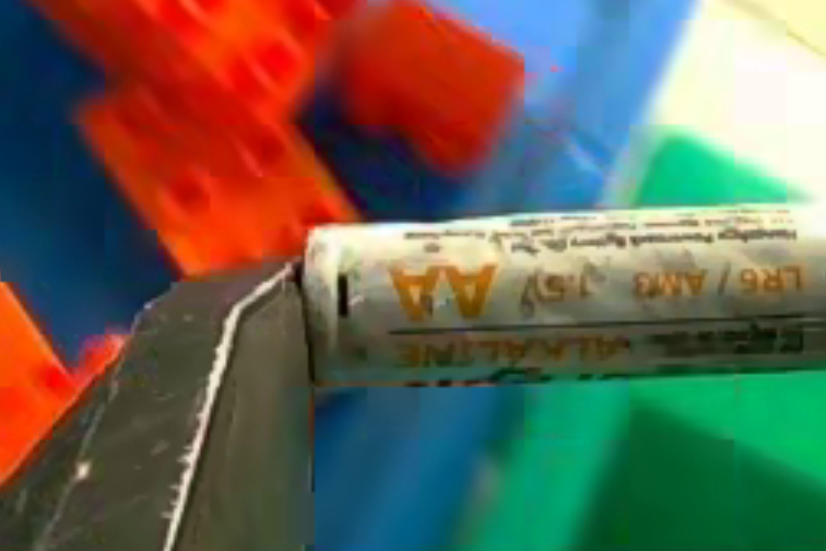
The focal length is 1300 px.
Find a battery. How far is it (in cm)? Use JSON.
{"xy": [703, 290], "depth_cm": 10.5}
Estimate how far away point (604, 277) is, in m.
0.105
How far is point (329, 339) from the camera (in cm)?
10.7
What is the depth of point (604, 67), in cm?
19.3
